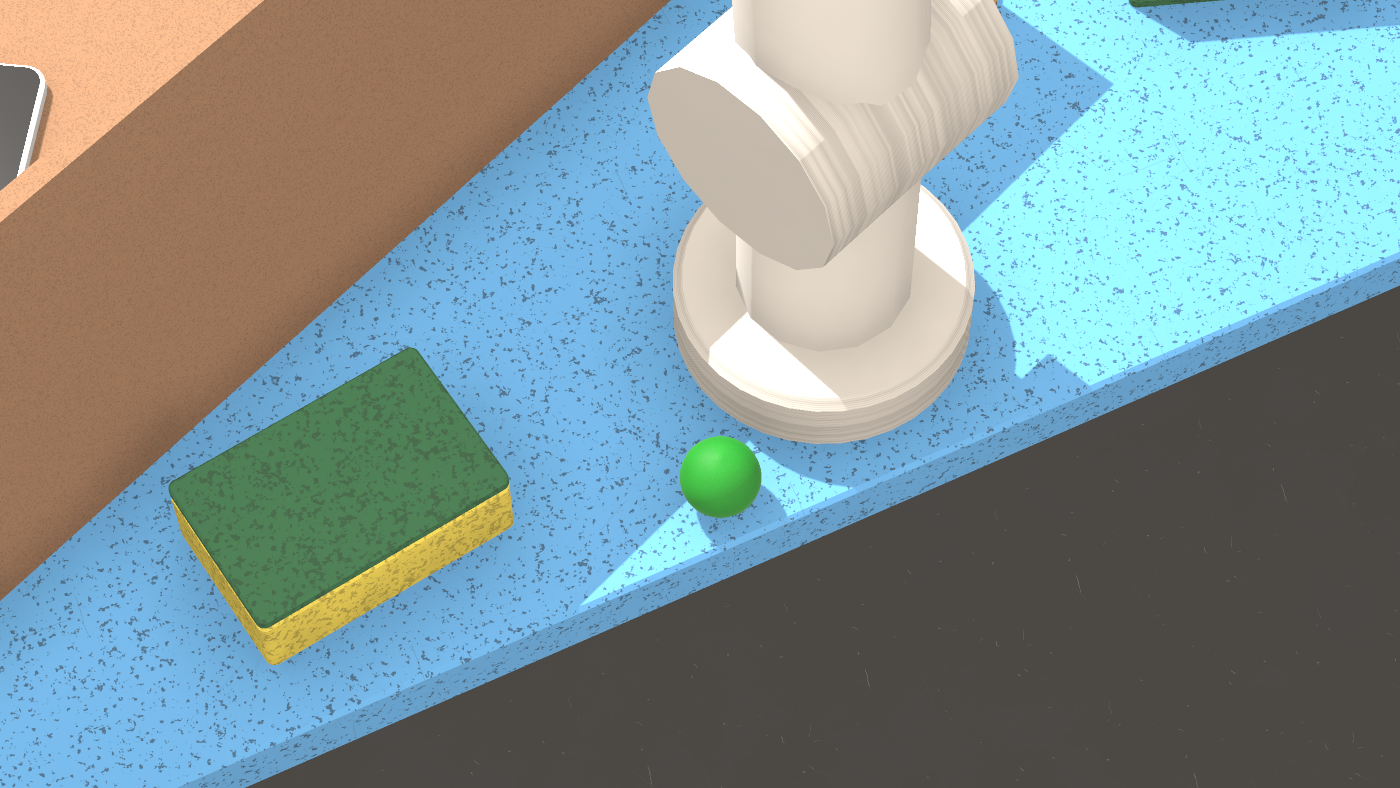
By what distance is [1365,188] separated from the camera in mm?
1457

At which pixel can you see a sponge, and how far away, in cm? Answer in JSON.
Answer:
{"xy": [342, 505], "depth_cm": 134.0}

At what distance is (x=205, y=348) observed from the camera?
4.492ft

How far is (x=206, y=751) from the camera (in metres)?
1.333

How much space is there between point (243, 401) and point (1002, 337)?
1.037 feet

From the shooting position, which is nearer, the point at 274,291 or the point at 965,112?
the point at 965,112

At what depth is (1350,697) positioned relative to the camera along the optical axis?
235.2cm

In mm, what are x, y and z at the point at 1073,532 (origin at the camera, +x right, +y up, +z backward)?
(264, -98, -2416)

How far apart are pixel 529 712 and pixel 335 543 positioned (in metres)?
1.031

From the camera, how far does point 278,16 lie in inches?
49.38

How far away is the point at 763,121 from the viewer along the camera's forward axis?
3.998ft

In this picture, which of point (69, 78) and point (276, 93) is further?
point (69, 78)

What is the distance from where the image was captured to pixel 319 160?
1347 millimetres

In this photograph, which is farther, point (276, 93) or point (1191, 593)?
point (1191, 593)

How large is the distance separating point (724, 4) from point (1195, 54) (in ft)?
0.681

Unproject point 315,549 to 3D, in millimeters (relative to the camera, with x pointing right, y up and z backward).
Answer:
(-150, -61, -1331)

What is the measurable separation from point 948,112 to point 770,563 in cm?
117.0

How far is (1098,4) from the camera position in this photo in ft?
4.939
